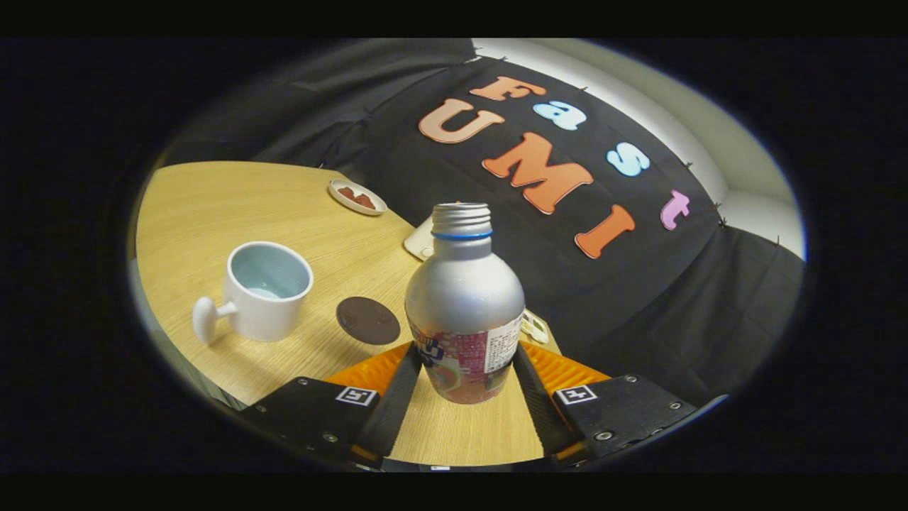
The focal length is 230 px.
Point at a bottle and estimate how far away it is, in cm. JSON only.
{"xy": [464, 306], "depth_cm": 10.3}
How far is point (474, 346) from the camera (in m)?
0.109
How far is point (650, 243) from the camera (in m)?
0.766
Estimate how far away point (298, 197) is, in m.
0.411
